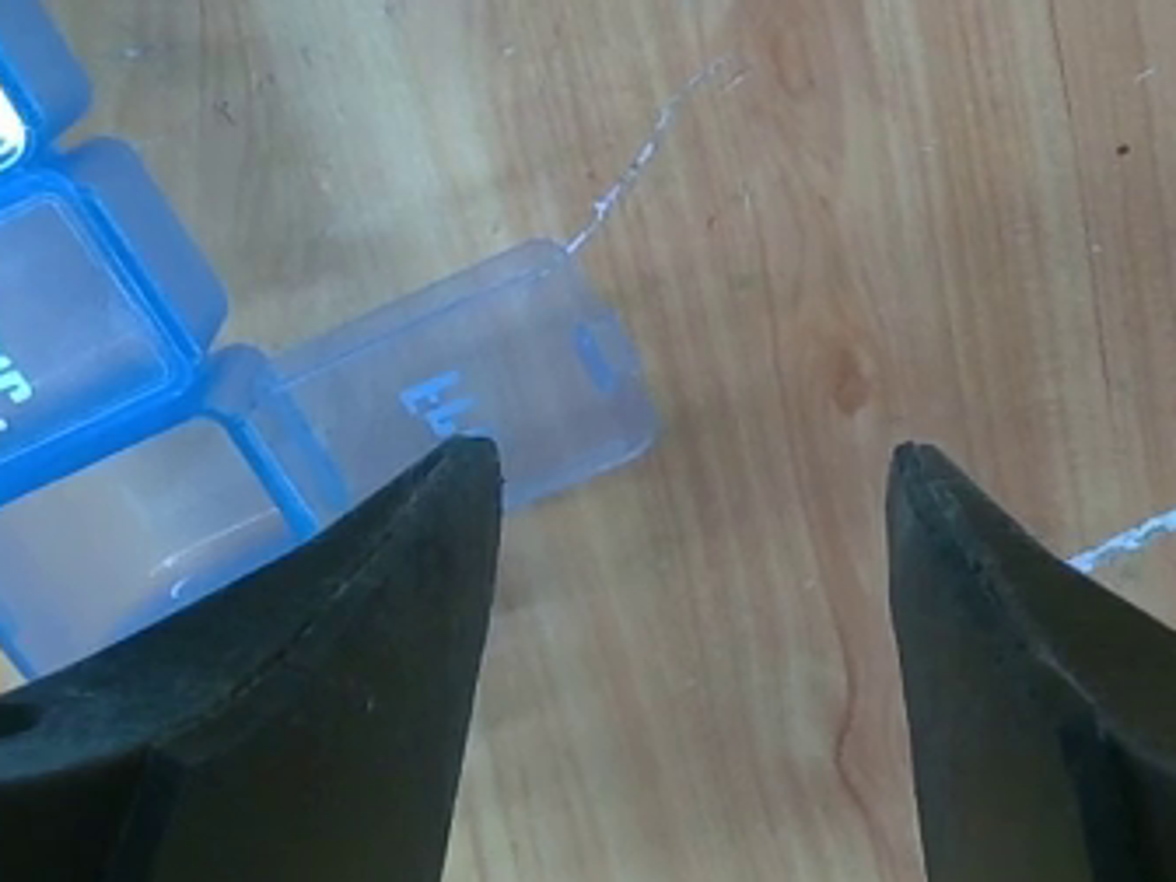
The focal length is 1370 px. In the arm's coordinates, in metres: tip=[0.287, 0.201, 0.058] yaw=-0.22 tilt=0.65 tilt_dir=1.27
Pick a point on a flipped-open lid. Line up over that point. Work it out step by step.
Flipped-open lid: at (481, 369)
Where the gripper would land: (682, 371)
Error right in the image ≈ -0.025 m
Error up in the image ≈ 0.007 m
Image right, in the arm's axes = (cos(yaw), sin(yaw)) = (cos(-0.22), sin(-0.22)) = (0.976, -0.218)
Image up, in the arm's axes = (-sin(yaw), cos(yaw)) = (0.218, 0.976)
Move = error right * image right + error up * image up = -0.025 * (0.976, -0.218) + 0.007 * (0.218, 0.976) = (-0.023, 0.012) m
Goal = tip + move = (0.287, 0.201) + (-0.023, 0.012) = (0.264, 0.213) m
Distance to move = sqrt((-0.023)^2 + 0.012^2) = 0.026 m
Already lined up (within 0.02 m)? 0.026 >= 0.02, so no
